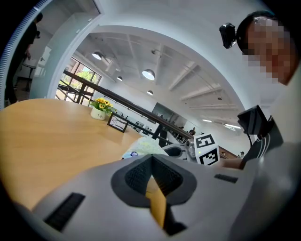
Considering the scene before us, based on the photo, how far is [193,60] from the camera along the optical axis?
76.1 cm

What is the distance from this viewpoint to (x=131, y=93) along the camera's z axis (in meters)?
5.473

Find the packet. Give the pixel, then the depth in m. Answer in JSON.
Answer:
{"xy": [140, 147], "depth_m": 0.186}

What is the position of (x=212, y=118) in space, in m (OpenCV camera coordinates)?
(4.551, -0.090, 4.206)

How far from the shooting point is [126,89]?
5387 millimetres

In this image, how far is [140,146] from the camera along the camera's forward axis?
18.7cm

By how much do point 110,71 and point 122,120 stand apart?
170.23 inches

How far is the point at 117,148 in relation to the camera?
316mm

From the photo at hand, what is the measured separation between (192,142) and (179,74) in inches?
149.72

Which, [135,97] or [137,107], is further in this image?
[135,97]

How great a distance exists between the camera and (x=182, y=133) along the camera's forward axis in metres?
0.742

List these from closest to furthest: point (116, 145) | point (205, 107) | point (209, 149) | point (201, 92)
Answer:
1. point (209, 149)
2. point (116, 145)
3. point (201, 92)
4. point (205, 107)

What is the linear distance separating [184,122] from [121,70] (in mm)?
6290

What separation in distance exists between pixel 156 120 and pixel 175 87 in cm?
428.0

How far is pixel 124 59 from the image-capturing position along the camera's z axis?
3175 mm

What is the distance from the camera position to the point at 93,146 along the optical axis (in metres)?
0.238

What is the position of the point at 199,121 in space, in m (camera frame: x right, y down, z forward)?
(4.031, 0.132, 5.204)

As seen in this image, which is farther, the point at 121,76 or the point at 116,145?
the point at 121,76
